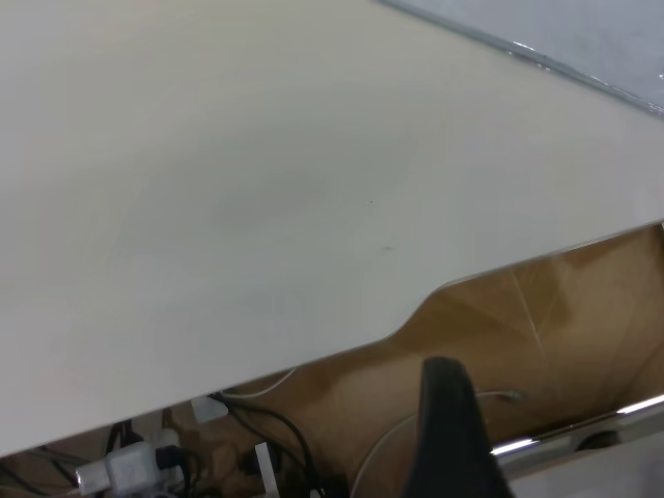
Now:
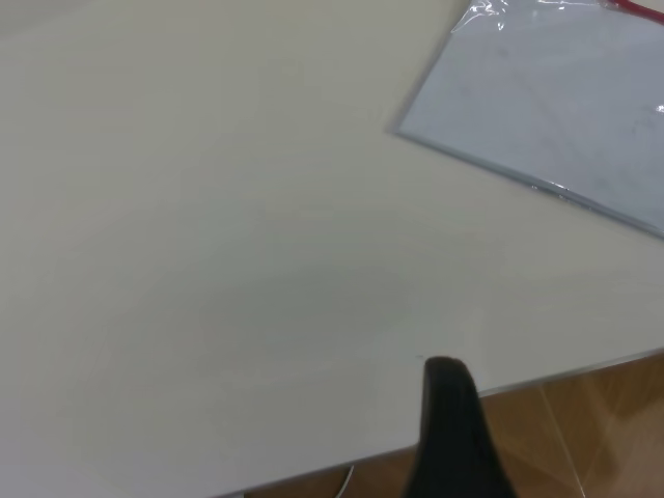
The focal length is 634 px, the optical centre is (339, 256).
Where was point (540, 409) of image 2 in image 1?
hidden
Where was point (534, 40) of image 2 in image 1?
out of view
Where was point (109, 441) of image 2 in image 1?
[70, 352]
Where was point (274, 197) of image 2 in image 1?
[223, 75]
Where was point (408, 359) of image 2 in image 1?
[378, 251]
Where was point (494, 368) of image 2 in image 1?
[466, 256]
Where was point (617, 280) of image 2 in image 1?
[594, 156]
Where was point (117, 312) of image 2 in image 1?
[60, 215]
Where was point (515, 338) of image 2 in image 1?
[487, 224]
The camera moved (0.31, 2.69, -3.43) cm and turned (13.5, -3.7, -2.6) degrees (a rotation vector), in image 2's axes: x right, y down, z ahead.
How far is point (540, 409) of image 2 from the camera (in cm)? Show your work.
Same point in image 1: hidden, so can't triangulate
Depth: about 129.3 cm
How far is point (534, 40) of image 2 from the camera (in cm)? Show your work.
Same point in image 1: out of view, so can't triangulate
Depth: about 59.1 cm
